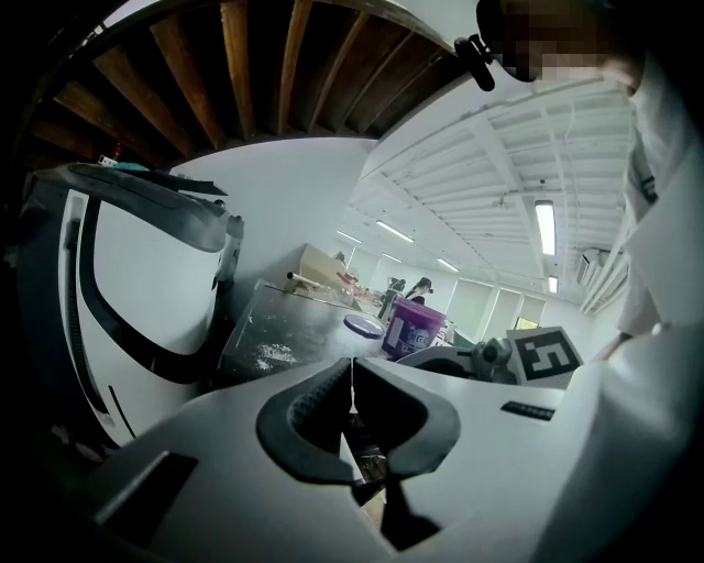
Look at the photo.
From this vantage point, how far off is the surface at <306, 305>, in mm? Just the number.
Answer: 627
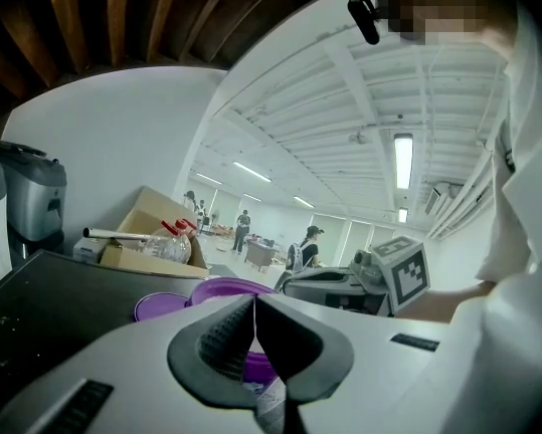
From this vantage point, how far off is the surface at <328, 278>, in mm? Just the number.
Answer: 223
